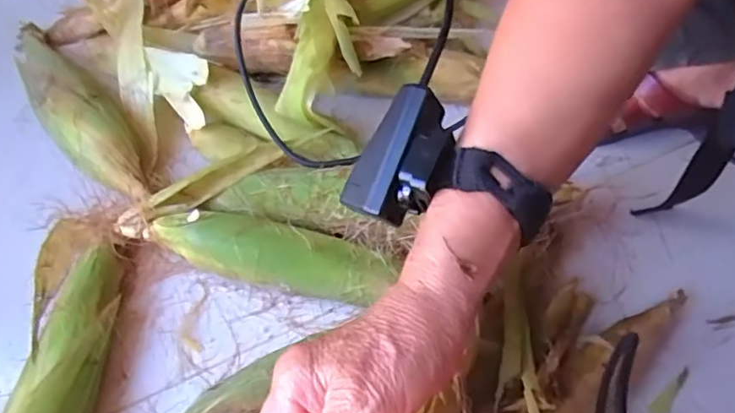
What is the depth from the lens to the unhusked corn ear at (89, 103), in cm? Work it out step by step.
Edges: (19, 32), (146, 197)
Physical size across the line of sight ≈ 19.0 cm
Size in pixels = √((146 - 19)² + (197 - 32)²) = 208 px
Focal length ≈ 580 px
Distance = focal length · physical size / size in pixels = 580 · 19.0 / 208 = 53.0 cm
